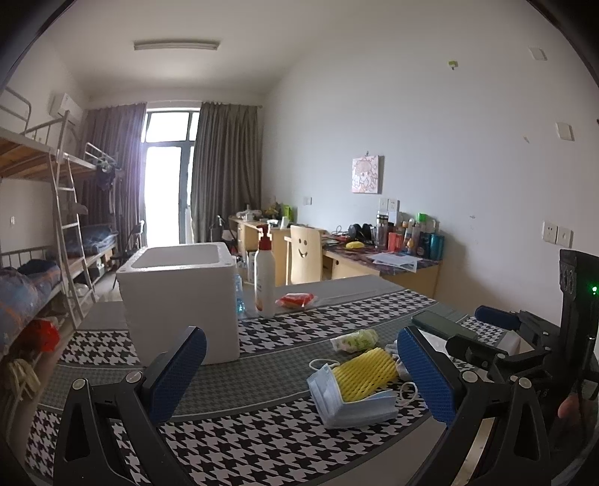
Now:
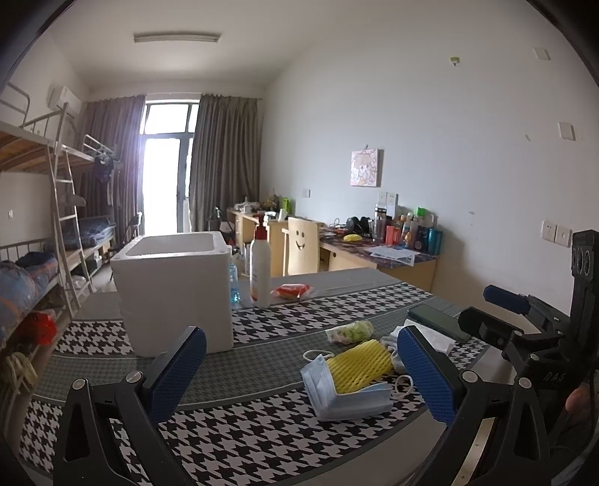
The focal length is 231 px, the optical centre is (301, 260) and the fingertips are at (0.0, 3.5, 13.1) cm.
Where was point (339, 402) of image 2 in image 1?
[345, 410]
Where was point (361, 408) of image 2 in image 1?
[367, 415]
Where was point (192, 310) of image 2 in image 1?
[198, 318]
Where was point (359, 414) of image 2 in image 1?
[366, 421]
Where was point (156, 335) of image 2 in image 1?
[162, 344]
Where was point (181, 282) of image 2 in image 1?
[188, 294]
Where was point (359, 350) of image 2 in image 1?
[365, 359]
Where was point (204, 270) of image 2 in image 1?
[209, 282]
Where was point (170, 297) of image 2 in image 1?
[176, 309]
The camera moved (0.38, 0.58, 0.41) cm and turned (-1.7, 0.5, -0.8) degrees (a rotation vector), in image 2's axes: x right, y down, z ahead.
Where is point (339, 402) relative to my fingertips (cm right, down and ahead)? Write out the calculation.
Match in image 1: (345, 410)
Lens distortion: too large to triangulate
Depth by eye ~ 21.5 cm
Right of the camera ~ 4.1 cm
Down from the camera ~ 15.5 cm
From the fingertips = (right, down, depth) - fingertips = (4.1, 15.5, 21.5) - (0.0, 3.5, 13.1) = (4.1, 12.0, 8.4) cm
Between the fingers? no
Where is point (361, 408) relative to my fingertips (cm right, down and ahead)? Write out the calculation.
Match in image 1: (367, 415)
Lens distortion: too large to triangulate
Depth by eye ~ 21.5 cm
Right of the camera ~ 6.8 cm
Down from the camera ~ 16.7 cm
From the fingertips = (right, down, depth) - fingertips = (6.8, 16.7, 21.5) - (0.0, 3.5, 13.1) = (6.8, 13.2, 8.4) cm
Between the fingers? no
